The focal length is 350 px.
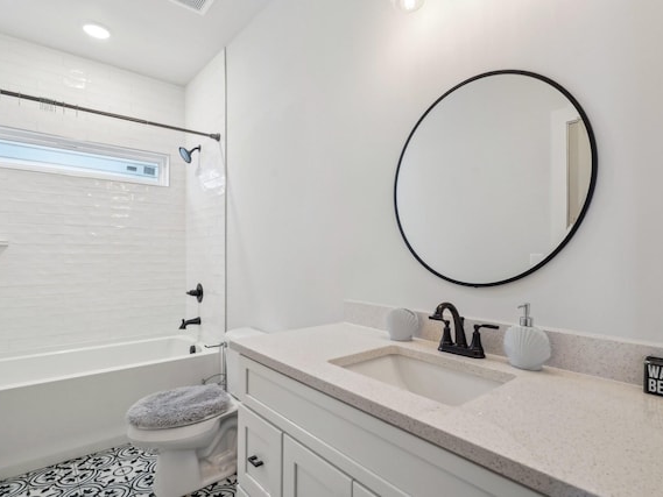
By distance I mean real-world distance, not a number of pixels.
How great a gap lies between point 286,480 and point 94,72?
3466 mm

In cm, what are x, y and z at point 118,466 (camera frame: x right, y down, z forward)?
(-125, 128, 211)

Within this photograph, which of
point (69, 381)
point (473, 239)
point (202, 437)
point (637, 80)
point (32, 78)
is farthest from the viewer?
point (32, 78)

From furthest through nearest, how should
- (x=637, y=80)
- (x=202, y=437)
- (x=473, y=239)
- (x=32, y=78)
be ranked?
(x=32, y=78)
(x=202, y=437)
(x=473, y=239)
(x=637, y=80)

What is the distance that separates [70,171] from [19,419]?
1849 millimetres

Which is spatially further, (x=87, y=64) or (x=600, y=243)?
(x=87, y=64)

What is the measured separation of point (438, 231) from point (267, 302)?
1321 millimetres

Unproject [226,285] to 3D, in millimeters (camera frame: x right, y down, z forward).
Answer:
(-806, 288, 2732)

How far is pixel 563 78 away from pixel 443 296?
762mm

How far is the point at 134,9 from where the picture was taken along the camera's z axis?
236 centimetres

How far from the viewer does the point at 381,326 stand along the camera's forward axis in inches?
57.8

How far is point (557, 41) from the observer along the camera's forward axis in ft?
3.24

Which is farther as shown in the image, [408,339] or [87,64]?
[87,64]

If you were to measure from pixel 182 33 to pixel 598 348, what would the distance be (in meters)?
3.11

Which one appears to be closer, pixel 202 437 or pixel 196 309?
pixel 202 437

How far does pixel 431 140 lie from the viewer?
1313mm

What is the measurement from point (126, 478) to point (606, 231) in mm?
2514

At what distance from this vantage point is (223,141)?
111 inches

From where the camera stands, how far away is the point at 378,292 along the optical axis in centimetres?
151

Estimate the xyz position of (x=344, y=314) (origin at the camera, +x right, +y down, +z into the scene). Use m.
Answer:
(0.06, 0.31, 1.66)

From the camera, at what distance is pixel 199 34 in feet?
8.67

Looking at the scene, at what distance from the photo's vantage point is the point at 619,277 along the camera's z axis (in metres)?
0.87

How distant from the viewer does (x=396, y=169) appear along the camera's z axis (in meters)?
1.44
